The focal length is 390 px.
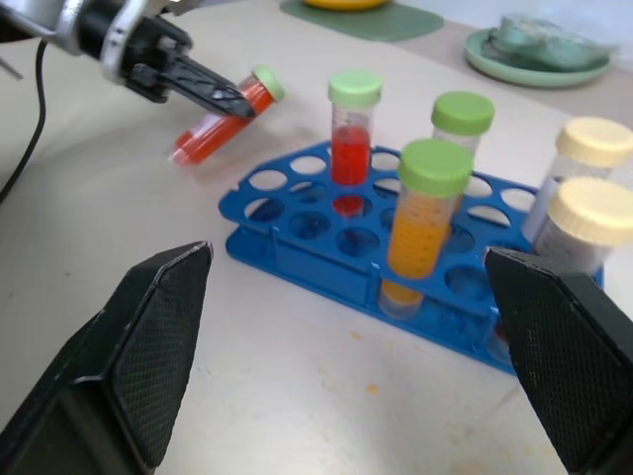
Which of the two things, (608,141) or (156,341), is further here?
(608,141)

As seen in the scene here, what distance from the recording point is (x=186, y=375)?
81 millimetres

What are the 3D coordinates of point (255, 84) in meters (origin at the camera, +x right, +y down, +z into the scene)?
(-0.050, -0.132, 0.343)

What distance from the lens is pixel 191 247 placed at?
87mm

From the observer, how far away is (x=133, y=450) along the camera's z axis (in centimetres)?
6.1

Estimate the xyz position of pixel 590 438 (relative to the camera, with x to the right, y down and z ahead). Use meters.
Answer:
(0.045, 0.033, 0.063)

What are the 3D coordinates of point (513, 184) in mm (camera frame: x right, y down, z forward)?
(151, -38, 292)

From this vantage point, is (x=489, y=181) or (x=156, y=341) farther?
(x=489, y=181)

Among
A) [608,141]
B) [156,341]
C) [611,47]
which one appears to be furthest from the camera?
[611,47]

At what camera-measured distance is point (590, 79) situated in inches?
20.42

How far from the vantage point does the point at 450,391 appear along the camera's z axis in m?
0.23

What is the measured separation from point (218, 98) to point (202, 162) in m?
0.08

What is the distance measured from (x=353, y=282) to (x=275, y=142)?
0.707 feet

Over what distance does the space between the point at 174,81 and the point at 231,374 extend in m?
0.23

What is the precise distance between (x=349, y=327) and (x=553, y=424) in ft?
0.62

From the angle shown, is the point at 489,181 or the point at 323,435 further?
the point at 489,181

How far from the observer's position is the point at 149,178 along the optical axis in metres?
0.37

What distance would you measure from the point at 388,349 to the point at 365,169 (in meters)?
0.13

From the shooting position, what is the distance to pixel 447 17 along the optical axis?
728 millimetres

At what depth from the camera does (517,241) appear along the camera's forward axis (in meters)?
0.25

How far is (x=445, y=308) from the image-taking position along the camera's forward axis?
0.26 meters

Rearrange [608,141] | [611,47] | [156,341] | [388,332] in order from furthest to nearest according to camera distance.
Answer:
1. [611,47]
2. [388,332]
3. [608,141]
4. [156,341]

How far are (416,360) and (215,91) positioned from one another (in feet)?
0.83
